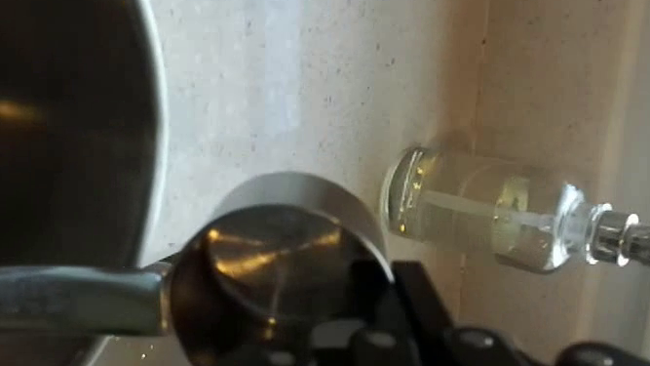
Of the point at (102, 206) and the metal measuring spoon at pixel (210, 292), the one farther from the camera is the point at (102, 206).
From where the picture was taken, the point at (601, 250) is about 477 mm away.
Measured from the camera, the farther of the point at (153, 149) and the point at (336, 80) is the point at (336, 80).
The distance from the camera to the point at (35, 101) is 226 mm.
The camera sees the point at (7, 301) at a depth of 168 mm.
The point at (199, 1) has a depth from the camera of 342 mm.
